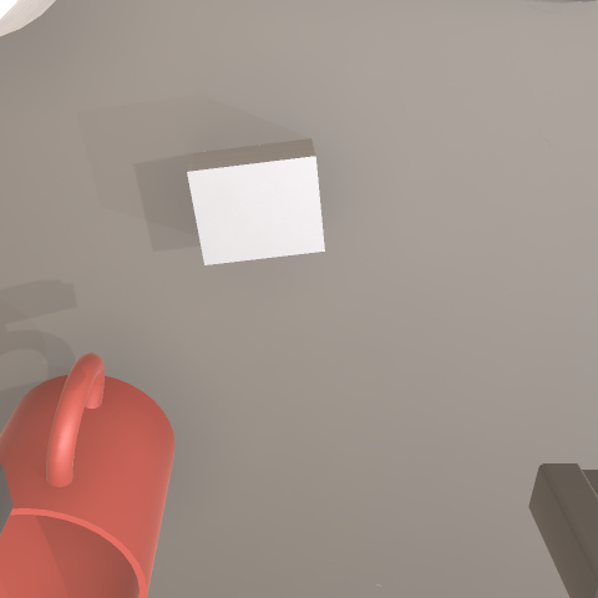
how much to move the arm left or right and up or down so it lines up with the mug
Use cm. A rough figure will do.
Left: 7 cm and down: 9 cm
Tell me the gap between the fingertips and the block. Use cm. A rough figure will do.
14 cm
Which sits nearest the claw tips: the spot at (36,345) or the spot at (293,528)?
The spot at (36,345)
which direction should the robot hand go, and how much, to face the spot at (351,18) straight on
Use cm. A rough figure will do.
Right: 3 cm and up: 8 cm
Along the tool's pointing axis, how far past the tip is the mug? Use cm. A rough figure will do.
8 cm
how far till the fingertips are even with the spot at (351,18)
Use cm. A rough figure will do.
16 cm
